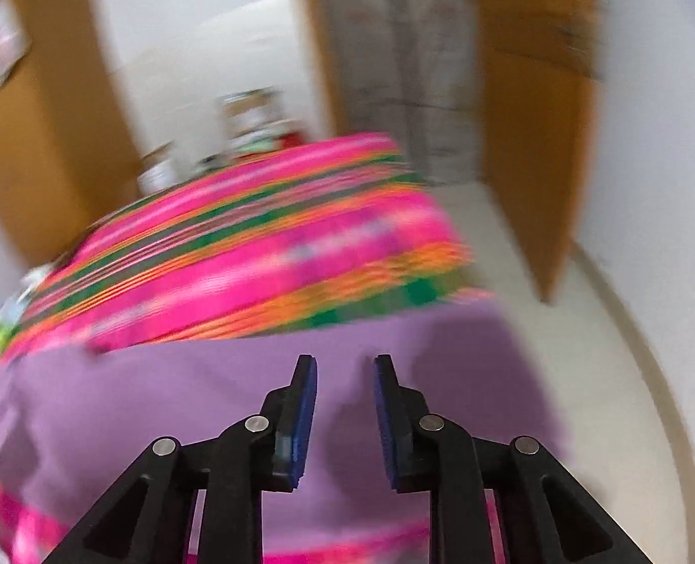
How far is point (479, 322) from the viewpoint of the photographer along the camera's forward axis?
0.664ft

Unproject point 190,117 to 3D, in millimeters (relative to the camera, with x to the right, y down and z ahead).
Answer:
(-748, -787, 1193)

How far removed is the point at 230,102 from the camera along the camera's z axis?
42.67 inches

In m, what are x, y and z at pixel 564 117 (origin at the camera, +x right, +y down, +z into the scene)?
(0.625, -0.474, 0.639)

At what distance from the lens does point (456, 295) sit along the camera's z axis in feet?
0.756

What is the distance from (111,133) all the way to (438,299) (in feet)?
5.081

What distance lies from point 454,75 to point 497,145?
1.554ft

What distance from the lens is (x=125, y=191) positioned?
1.125 meters

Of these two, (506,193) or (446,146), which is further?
(446,146)

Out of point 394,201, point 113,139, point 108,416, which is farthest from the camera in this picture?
point 113,139

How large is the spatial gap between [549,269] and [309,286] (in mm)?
991

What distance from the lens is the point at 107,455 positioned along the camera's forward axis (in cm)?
15.9

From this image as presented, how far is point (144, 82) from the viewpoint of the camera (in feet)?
3.340

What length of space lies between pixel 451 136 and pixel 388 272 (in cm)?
166.6

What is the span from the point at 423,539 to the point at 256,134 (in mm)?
1320

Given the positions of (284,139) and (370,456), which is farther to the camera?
(284,139)

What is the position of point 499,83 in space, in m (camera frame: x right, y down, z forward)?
(0.678, -0.887, 1.054)

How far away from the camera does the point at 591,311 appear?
0.917 m

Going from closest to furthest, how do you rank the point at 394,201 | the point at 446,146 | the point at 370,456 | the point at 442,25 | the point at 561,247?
1. the point at 370,456
2. the point at 394,201
3. the point at 561,247
4. the point at 442,25
5. the point at 446,146

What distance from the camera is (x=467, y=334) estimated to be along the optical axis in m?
0.198

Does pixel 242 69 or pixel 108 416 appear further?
pixel 242 69

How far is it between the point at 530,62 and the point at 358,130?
1.009 meters

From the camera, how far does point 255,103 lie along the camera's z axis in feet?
3.562
